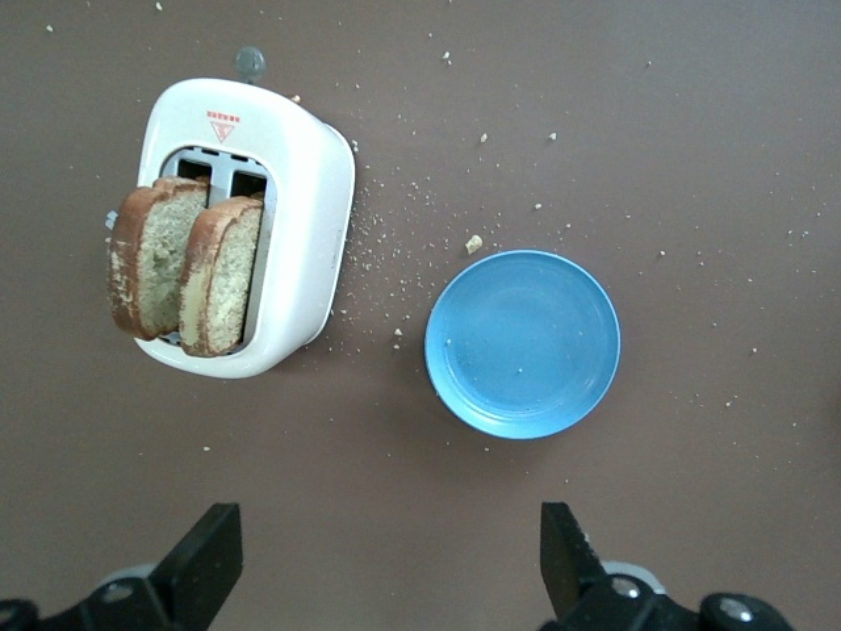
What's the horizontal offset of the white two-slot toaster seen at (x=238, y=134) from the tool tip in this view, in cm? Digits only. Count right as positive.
-12.1
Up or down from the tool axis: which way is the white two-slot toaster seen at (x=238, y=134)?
up
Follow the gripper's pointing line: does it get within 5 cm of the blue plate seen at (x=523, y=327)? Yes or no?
no
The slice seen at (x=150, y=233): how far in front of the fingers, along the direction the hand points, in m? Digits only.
0.160
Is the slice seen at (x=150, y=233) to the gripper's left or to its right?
left
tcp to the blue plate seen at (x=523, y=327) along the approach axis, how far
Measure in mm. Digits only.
369
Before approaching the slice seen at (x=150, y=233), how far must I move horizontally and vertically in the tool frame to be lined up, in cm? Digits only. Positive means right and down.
[-16.1, -10.3]
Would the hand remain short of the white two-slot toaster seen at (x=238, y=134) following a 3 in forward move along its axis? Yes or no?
yes
